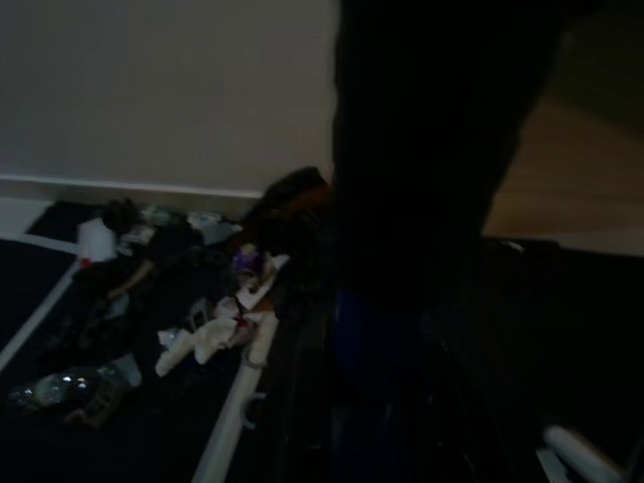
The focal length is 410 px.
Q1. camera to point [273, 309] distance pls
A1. Approx. 34.6 in.

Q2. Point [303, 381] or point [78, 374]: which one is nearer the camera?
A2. Point [303, 381].

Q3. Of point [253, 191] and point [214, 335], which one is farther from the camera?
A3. Point [253, 191].

